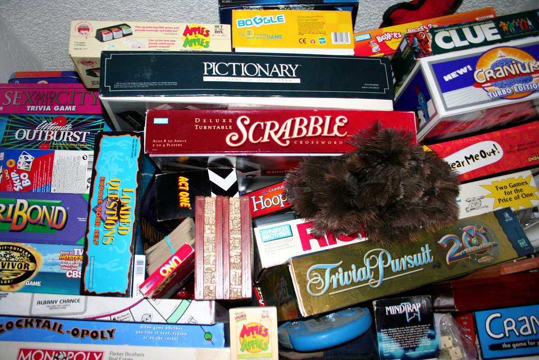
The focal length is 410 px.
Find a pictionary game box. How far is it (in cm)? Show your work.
Position in the image: (239, 81)
Edge pixels: (101, 84), (392, 81)
Apparent size = √((392 - 101)² + (84 - 81)²) = 291 px
Physical size ≈ 43.2 cm
Depth = focal length · physical size / apparent size = 410 · 43.2 / 291 = 60.9 cm
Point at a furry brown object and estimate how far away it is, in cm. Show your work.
Position in the image: (375, 188)
Edge pixels: (286, 190), (457, 187)
Apparent size = √((457 - 286)² + (190 - 187)²) = 171 px
Physical size ≈ 20.2 cm
Depth = focal length · physical size / apparent size = 410 · 20.2 / 171 = 48.4 cm
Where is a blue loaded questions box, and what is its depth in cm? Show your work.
Position in the image: (113, 215)
Edge pixels: (103, 294), (121, 132)
Apparent size = √((121 - 103)² + (294 - 132)²) = 163 px
Physical size ≈ 22.2 cm
Depth = focal length · physical size / apparent size = 410 · 22.2 / 163 = 55.8 cm
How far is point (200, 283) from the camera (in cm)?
51.2
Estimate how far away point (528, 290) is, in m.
0.57
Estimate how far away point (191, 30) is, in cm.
64.3
